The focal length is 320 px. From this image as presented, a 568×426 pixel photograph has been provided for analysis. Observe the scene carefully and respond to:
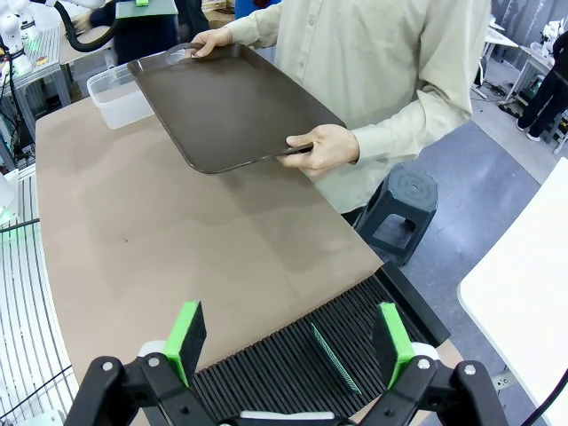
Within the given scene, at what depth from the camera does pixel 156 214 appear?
61.3 centimetres

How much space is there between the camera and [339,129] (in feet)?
1.597

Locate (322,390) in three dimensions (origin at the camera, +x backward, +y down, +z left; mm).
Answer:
(-433, 254, -58)

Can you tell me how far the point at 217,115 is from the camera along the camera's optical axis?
534mm

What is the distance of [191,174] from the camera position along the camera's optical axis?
0.688 m

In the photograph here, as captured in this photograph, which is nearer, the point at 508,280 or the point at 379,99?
the point at 379,99

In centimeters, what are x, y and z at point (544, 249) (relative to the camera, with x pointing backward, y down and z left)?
(-66.6, 7.7, -72.1)

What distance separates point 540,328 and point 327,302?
0.522 meters

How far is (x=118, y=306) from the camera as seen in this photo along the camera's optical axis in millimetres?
490

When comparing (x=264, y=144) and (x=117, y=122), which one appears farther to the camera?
(x=117, y=122)

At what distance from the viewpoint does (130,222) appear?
0.594 m

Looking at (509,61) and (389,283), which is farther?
(509,61)

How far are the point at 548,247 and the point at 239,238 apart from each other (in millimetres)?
842

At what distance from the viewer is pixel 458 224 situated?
1847 millimetres

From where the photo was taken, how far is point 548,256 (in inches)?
25.69

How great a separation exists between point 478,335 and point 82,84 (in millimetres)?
2814

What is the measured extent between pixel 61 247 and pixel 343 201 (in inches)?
25.32

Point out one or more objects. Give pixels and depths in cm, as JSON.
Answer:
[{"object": "black slotted rack", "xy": [267, 373], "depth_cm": 44.3}]
